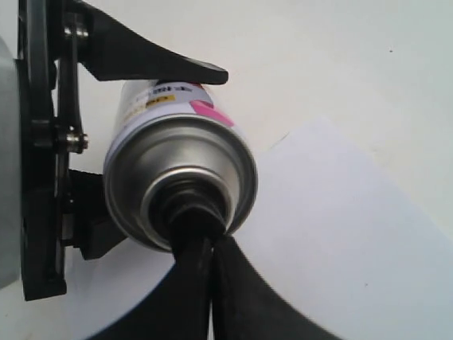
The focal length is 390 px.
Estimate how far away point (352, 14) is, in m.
0.346
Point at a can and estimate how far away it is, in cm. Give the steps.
Position in the image: (173, 137)
Endpoints: (104, 166), (255, 166)
Size in the image = 255 − 104 = 151 px
Physical size ≈ 5.4 cm
Depth = focal length × physical size / size in the image = 390 × 5.4 / 151 = 13.9 cm
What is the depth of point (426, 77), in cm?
28.3
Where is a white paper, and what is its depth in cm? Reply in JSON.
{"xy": [337, 239], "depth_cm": 23.2}
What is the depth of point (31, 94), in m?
0.128
